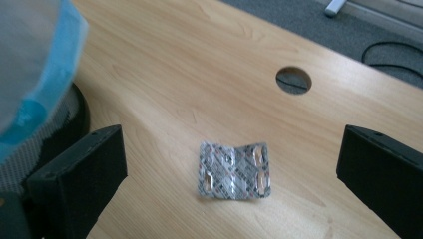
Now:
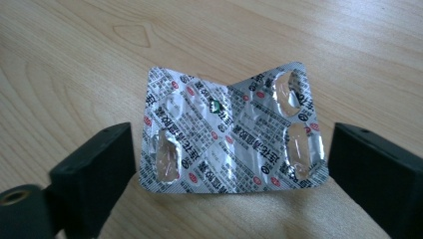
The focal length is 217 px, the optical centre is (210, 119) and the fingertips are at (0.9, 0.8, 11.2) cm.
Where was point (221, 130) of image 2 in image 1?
[230, 170]
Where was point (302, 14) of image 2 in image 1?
[277, 107]
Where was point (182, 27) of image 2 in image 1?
[212, 112]
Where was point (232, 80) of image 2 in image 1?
[237, 143]
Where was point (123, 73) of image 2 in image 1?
[183, 137]
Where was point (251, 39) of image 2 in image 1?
[248, 121]
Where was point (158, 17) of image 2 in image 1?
[199, 105]
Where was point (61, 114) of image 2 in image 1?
[154, 157]
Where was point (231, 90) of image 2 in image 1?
[236, 150]
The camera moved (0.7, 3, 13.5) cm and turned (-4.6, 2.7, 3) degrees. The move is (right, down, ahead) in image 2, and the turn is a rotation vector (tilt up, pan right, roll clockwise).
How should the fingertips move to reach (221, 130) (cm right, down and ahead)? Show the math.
Same point in image 1: (230, 170)
Lens distortion: small
Corrected for the turn = (230, 170) rotated by (4.6, -2.7, -3) degrees = (222, 151)
Parallax in y = 151 - 130 = 21 px
Pixels from centre = 151 - 119 = 32 px
Depth = (focal length × move down - pixels from centre × move ahead) / parallax = (217 × 3 - 32 × 13.5) / 21 = (651 - 432) / 21 = 219 / 21 = 10.4 cm
Right of the camera = (x - centre x) × depth / focal length = (221 - 210) × 10.4 / 217 = 0.5 cm
Down from the camera = (y - centre y) × depth / focal length = (130 - 119) × 10.4 / 217 = 0.5 cm
Offset = (right, down, depth) - fingertips = (0.5, 0.5, 10.4) - (0.9, 0.8, 11.2) = (-0.4, -0.3, -0.8) cm
Would closing now pinch that exact spot? yes
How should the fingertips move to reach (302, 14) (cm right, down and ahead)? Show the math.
Same point in image 1: (277, 107)
Lens distortion: small
Corrected for the turn = (277, 107) rotated by (4.6, -2.7, -3) degrees = (265, 86)
Parallax in y = 86 - 14 = 72 px
Pixels from centre = 86 - 119 = -33 px
Depth = (focal length × move down - pixels from centre × move ahead) / parallax = (217 × 3 - (-33) × 13.5) / 72 = (651 - (-445.5)) / 72 = 1096.5 / 72 = 15.2 cm
Right of the camera = (x - centre x) × depth / focal length = (302 - 210) × 15.2 / 217 = 6.4 cm
Down from the camera = (y - centre y) × depth / focal length = (14 - 119) × 15.2 / 217 = -7.4 cm
Offset = (right, down, depth) - fingertips = (6.4, -7.4, 15.2) - (0.9, 0.8, 11.2) = (5.5, -8.2, 4.0) cm
Would closing now pinch that exact spot? no
